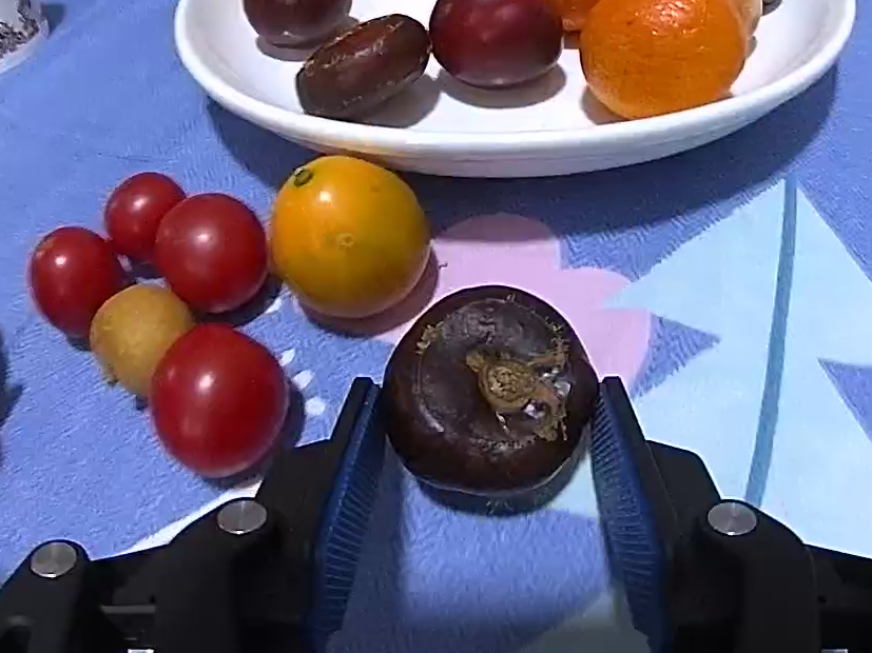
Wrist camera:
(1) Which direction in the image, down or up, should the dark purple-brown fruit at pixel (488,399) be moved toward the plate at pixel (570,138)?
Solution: up
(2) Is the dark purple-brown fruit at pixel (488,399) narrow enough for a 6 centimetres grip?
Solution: yes
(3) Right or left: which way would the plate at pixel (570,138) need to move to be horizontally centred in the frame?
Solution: left
